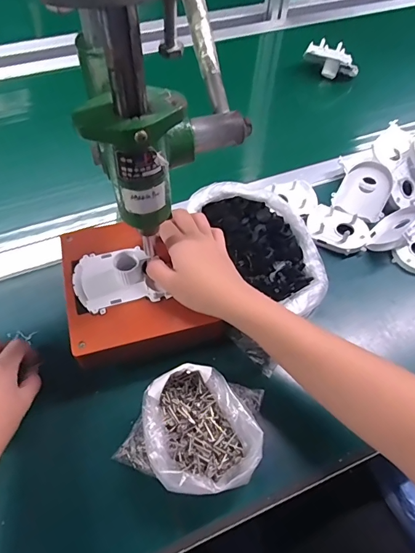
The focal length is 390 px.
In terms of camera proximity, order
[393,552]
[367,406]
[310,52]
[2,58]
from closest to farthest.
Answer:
1. [367,406]
2. [393,552]
3. [310,52]
4. [2,58]

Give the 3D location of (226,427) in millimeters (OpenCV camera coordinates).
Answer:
(18, 140, 361)

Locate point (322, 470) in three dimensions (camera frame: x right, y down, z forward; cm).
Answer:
(11.4, 19.2, 38.4)

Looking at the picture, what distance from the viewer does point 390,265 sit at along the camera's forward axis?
0.52 meters

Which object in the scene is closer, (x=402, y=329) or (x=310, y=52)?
(x=402, y=329)

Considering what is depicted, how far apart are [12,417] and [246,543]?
0.40 m

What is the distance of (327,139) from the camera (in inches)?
38.41

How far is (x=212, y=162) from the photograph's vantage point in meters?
1.12

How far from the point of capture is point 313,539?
0.55m

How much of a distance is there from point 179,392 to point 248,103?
2.807ft

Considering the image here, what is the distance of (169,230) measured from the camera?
40.0 cm

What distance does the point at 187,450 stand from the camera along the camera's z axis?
13.76 inches

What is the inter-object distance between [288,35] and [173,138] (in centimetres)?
75.2

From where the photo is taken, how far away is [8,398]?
0.36m

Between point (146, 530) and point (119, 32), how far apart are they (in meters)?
0.39

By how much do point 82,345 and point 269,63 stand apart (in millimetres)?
841

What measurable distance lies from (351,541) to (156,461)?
1.269 feet

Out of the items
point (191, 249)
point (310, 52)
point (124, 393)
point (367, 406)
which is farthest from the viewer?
point (310, 52)

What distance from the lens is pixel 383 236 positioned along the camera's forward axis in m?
0.53

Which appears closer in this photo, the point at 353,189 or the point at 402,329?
the point at 402,329

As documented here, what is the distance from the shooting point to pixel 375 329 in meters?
0.46

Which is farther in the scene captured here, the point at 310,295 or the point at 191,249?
the point at 310,295

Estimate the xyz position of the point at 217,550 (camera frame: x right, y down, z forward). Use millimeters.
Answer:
(14, 385, 546)
